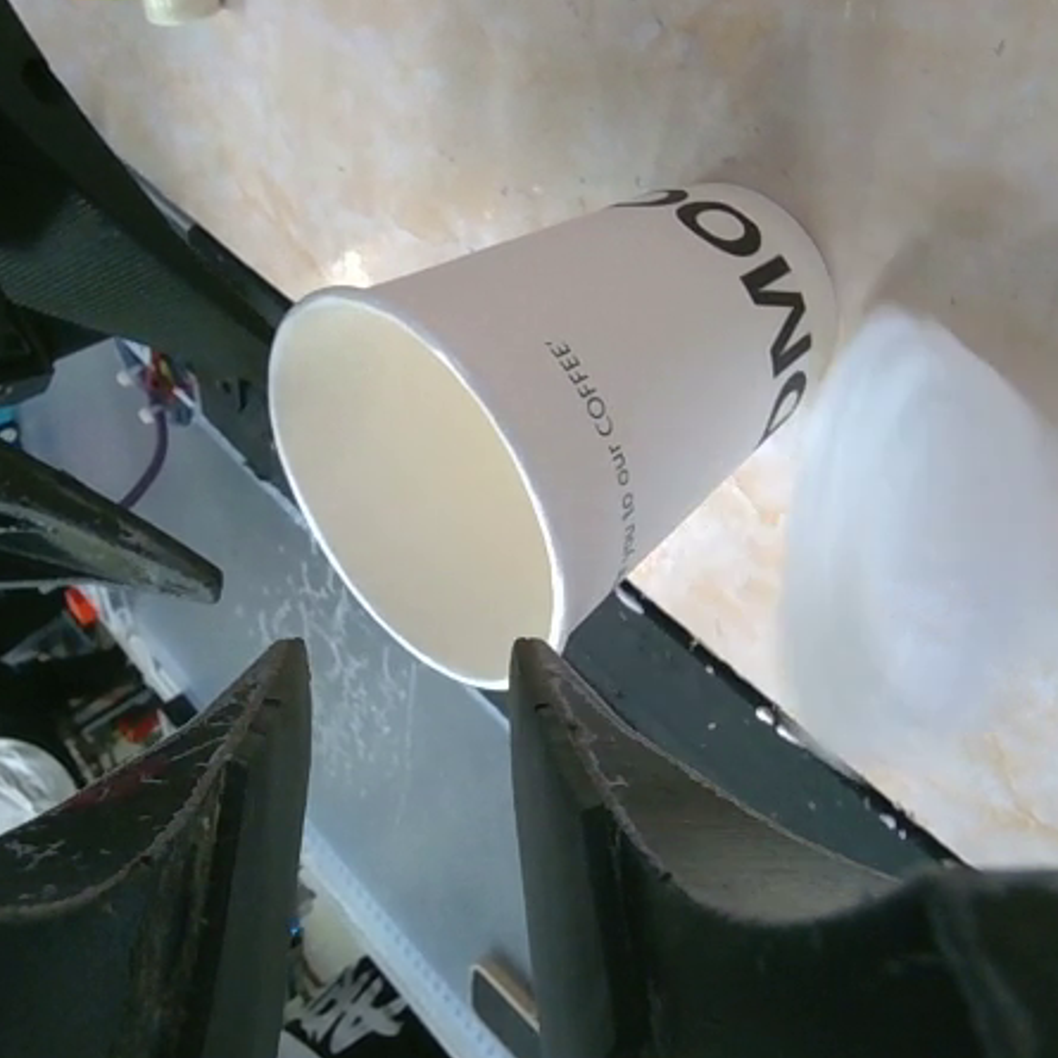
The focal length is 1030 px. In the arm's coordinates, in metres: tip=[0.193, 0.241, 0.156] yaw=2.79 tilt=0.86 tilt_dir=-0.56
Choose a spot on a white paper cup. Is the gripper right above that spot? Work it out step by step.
White paper cup: pixel (524, 398)
Where the gripper would land: (613, 521)
Gap right in the image: about -0.019 m
Gap up in the image: about 0.017 m
Image right, in the arm's axes = (cos(yaw), sin(yaw)) = (cos(2.79), sin(2.79)) = (-0.939, 0.344)
Image up, in the arm's axes = (-sin(yaw), cos(yaw)) = (-0.344, -0.939)
Move = gap right * image right + gap up * image up = -0.019 * (-0.939, 0.344) + 0.017 * (-0.344, -0.939) = (0.012, -0.022) m
New position = tip + move = (0.193, 0.241) + (0.012, -0.022) = (0.205, 0.219) m
Distance to move = sqrt(0.012^2 + (-0.022)^2) = 0.025 m
Lined up (within 0.02 m)? 0.025 >= 0.02, so no
